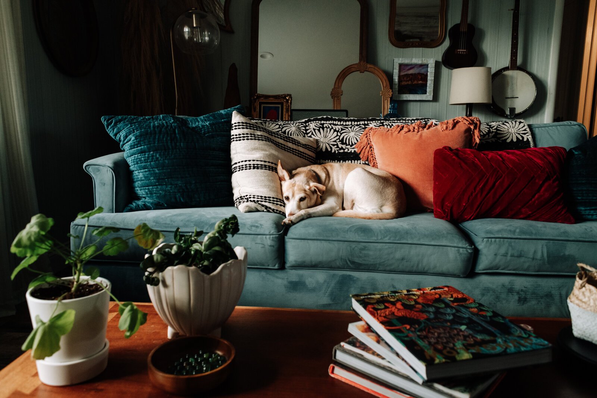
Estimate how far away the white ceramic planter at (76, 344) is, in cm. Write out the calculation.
Edges: (42, 286), (42, 383)
Physical size ≈ 16.2 cm
Size in pixels = 383 - 286 = 97 px
Focal length ≈ 390 px
Distance from the camera = focal length · physical size / size in pixels = 390 · 16.2 / 97 = 65.1 cm
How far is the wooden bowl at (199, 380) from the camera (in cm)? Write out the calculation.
Edges: (147, 361), (235, 355)
Physical size ≈ 14.9 cm
Size in pixels = √((235 - 147)² + (361 - 355)²) = 88 px
Distance from the camera = focal length · physical size / size in pixels = 390 · 14.9 / 88 = 66.0 cm
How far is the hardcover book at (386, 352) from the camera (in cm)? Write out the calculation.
Edges: (349, 323), (424, 380)
Physical size ≈ 16.3 cm
Size in pixels = √((424 - 349)² + (380 - 323)²) = 94 px
Distance from the camera = focal length · physical size / size in pixels = 390 · 16.3 / 94 = 67.6 cm
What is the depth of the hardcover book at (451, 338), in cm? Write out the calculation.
Edges: (351, 297), (551, 356)
Physical size ≈ 35.2 cm
Size in pixels = √((551 - 351)² + (356 - 297)²) = 209 px
Distance from the camera = focal length · physical size / size in pixels = 390 · 35.2 / 209 = 65.7 cm
